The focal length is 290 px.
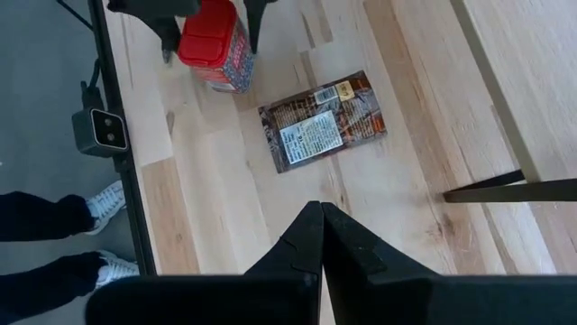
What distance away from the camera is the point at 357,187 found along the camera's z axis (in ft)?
1.04

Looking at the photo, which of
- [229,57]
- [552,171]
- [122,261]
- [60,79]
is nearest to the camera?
[552,171]

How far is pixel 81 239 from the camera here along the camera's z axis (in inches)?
46.76

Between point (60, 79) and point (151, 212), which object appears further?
point (60, 79)

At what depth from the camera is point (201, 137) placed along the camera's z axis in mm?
348

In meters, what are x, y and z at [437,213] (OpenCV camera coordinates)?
(0.151, 0.052, 0.303)

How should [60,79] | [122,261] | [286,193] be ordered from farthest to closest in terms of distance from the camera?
[60,79] > [122,261] > [286,193]

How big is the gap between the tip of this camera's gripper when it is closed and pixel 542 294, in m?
0.08

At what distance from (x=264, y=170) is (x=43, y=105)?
1435 millimetres

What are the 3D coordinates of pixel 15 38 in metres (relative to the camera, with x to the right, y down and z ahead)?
(-1.269, -0.572, 1.318)

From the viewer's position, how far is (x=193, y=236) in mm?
337

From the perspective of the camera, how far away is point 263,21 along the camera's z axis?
0.35 m

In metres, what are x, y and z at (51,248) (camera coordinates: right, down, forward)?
(-1.012, 0.354, 1.202)

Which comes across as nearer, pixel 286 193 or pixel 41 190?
pixel 286 193

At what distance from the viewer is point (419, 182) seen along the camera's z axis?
30.9 centimetres

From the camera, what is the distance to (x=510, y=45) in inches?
6.68

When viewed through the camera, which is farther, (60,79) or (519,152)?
(60,79)

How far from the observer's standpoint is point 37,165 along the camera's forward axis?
123.2 cm

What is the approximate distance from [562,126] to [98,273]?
1291mm

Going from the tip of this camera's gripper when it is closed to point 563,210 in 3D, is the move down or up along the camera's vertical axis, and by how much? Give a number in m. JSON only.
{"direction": "down", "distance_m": 0.028}

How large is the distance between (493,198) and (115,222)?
132.3cm

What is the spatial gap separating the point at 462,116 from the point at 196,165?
303 mm

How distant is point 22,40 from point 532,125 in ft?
6.13

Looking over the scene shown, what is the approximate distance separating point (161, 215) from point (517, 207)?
0.39 metres

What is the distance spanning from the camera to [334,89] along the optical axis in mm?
320

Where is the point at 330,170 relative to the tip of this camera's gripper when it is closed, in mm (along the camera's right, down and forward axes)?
(30, -12, 214)

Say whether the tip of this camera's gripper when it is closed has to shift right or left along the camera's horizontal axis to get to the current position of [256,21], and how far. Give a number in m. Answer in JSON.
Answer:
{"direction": "left", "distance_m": 0.045}
